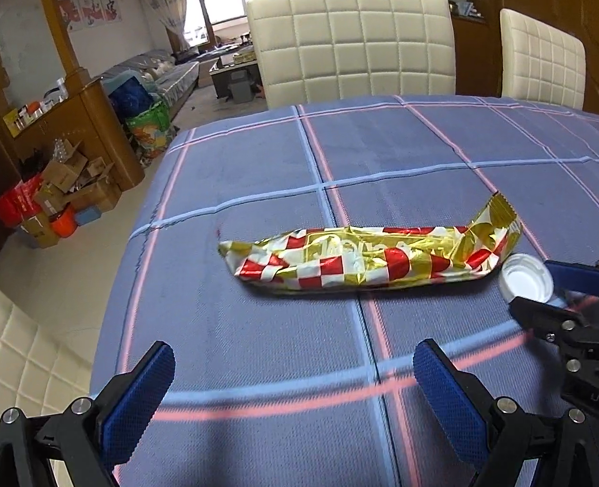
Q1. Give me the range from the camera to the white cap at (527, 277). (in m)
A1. Close to 0.150 m.

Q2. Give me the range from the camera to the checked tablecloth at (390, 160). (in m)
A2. Close to 0.266 m.

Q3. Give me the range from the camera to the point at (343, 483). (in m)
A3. Close to 0.099 m.

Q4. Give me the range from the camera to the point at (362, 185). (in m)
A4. Close to 0.242 m.

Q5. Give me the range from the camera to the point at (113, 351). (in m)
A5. Close to 0.162 m.

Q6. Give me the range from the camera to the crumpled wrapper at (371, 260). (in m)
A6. Close to 0.156 m.

